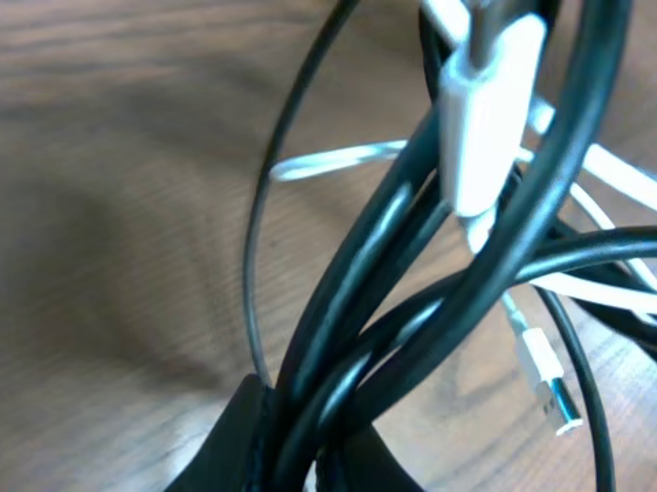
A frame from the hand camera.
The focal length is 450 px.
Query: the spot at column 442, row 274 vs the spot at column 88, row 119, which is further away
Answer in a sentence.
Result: My answer is the spot at column 442, row 274.
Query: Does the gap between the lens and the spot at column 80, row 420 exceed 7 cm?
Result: Yes.
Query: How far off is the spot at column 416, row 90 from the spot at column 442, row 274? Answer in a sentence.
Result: It comes to 12.3 cm.
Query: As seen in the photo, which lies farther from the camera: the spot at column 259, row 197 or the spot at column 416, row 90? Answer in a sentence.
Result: The spot at column 416, row 90 is deeper.
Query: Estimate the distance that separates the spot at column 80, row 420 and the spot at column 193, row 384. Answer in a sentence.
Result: They're about 4.7 cm apart.
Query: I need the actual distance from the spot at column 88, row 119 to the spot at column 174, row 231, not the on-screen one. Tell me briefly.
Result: About 7.0 cm apart.
